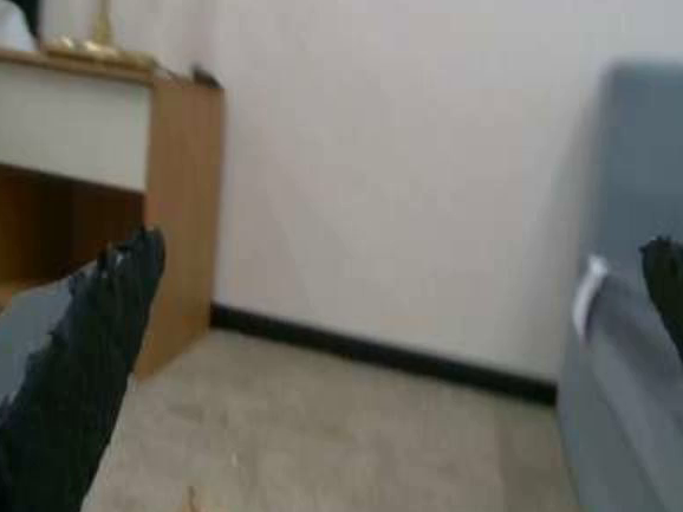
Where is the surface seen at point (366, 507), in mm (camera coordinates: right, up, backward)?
(38, -282, -858)

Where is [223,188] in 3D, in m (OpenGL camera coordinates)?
(-0.285, 0.122, -1.403)

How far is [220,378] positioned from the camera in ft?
3.854

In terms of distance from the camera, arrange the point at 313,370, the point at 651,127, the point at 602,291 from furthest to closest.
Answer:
1. the point at 313,370
2. the point at 651,127
3. the point at 602,291

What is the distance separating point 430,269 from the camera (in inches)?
51.81

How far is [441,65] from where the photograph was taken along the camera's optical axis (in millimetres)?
1272

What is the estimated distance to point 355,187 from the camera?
1.336 meters

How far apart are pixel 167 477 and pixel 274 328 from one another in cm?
56.2

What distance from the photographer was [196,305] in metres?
1.324

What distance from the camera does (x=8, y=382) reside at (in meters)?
0.072

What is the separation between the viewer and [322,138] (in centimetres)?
134.2

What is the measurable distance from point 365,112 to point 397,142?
9.0cm

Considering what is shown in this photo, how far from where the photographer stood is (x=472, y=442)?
1.088 metres

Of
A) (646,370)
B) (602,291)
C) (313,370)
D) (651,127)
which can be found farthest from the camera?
(313,370)

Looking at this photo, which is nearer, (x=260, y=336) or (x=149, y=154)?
(x=149, y=154)

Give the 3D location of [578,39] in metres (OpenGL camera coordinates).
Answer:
(0.503, 0.345, -1.207)

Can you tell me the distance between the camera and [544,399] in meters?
1.292

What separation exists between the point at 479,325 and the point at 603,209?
34.2cm

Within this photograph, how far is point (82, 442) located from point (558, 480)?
1053mm

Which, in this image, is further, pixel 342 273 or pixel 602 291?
pixel 342 273

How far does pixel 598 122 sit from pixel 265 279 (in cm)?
78.6

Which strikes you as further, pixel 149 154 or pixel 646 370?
pixel 149 154

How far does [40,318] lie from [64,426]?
12 mm
